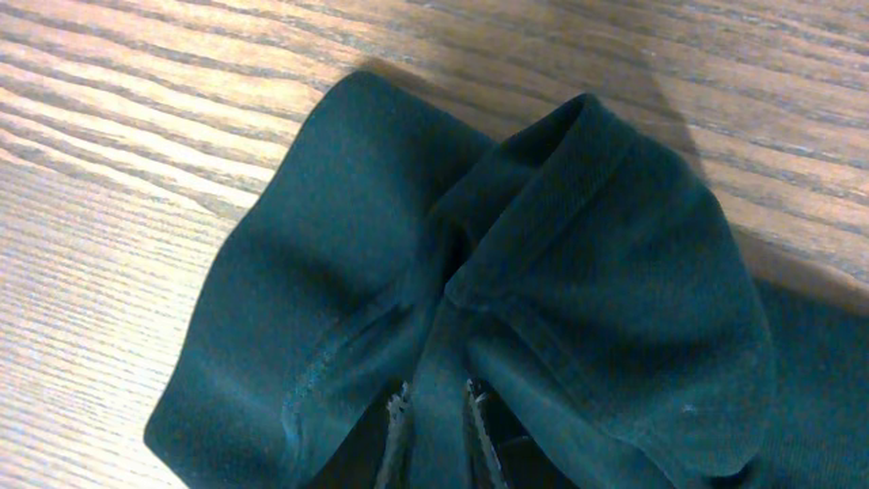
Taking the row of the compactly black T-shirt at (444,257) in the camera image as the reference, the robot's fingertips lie below it.
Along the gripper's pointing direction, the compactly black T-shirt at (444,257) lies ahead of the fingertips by 5.9 centimeters.
